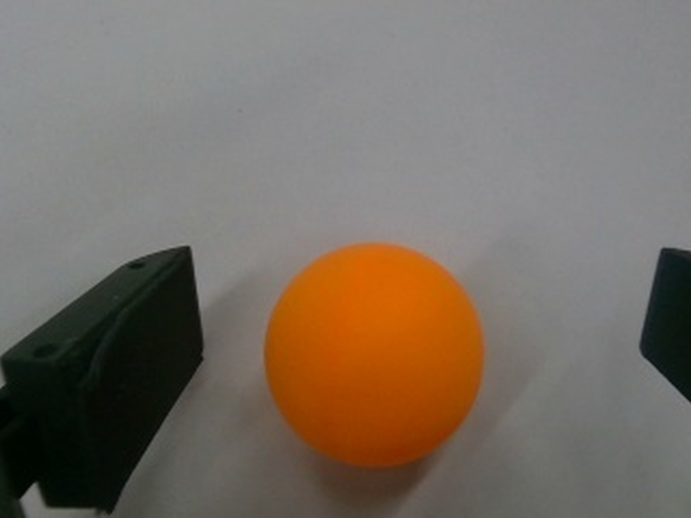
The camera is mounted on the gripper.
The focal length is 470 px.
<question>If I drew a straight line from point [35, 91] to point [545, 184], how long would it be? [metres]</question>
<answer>0.147m</answer>
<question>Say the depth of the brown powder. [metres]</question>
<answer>No brown powder in this image</answer>
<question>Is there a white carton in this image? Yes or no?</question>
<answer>No</answer>
